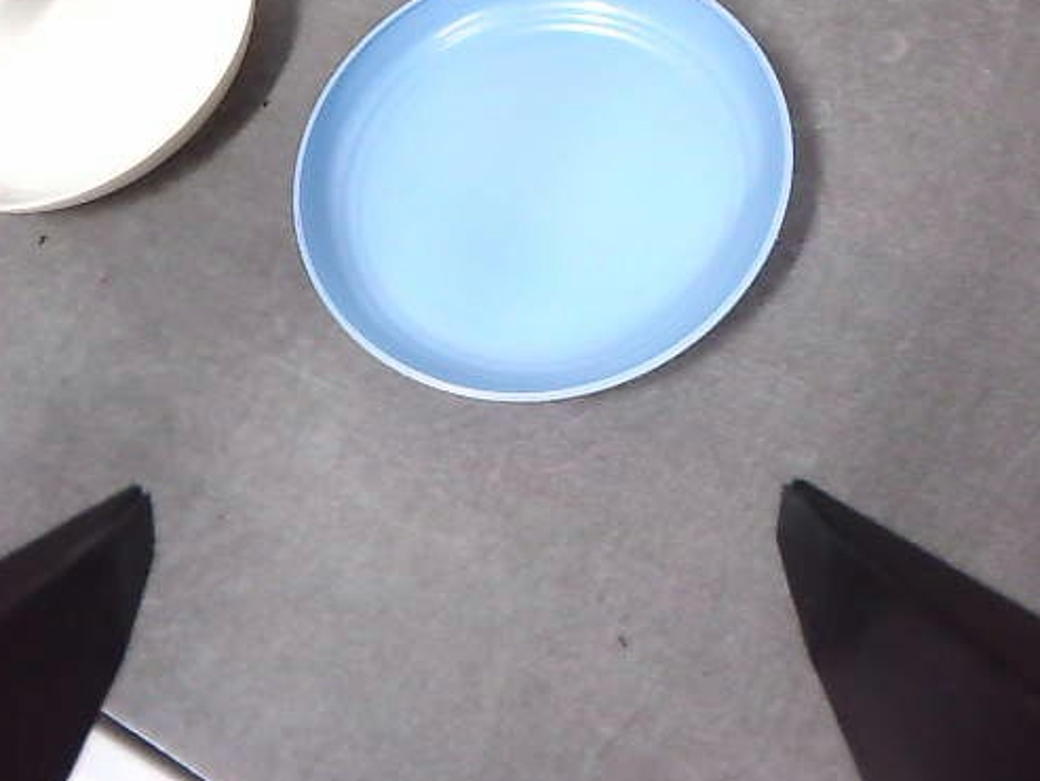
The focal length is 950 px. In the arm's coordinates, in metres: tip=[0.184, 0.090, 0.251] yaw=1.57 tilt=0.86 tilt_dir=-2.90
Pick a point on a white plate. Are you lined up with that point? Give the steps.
White plate: at (39, 89)
Going straight down, the gripper lands at: (642, 667)
Gap right in the picture ≈ -0.279 m
Gap up in the picture ≈ 0.273 m
Picture right, in the arm's axes = (cos(yaw), sin(yaw)) = (cos(1.57), sin(1.57)) = (0.001, 1.000)
Picture up, in the arm's axes = (-sin(yaw), cos(yaw)) = (-1.000, 0.001)
Move = gap right * picture right + gap up * picture up = -0.279 * (0.001, 1.000) + 0.273 * (-1.000, 0.001) = (-0.273, -0.279) m
New position = tip + move = (0.184, 0.090) + (-0.273, -0.279) = (-0.089, -0.189) m
Length of the move = sqrt((-0.273)^2 + (-0.279)^2) = 0.390 m
Lined up (within 0.02 m)? 0.390 >= 0.02, so no
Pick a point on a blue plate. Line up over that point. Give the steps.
Blue plate: at (545, 163)
Going straight down, the gripper lands at: (642, 667)
Gap right in the picture ≈ -0.024 m
Gap up in the picture ≈ 0.197 m
Picture right, in the arm's axes = (cos(yaw), sin(yaw)) = (cos(1.57), sin(1.57)) = (0.001, 1.000)
Picture up, in the arm's axes = (-sin(yaw), cos(yaw)) = (-1.000, 0.001)
Move = gap right * picture right + gap up * picture up = -0.024 * (0.001, 1.000) + 0.197 * (-1.000, 0.001) = (-0.197, -0.024) m
New position = tip + move = (0.184, 0.090) + (-0.197, -0.024) = (-0.013, 0.066) m
Length of the move = sqrt((-0.197)^2 + (-0.024)^2) = 0.198 m
Already lined up (within 0.02 m)? 0.198 >= 0.02, so no
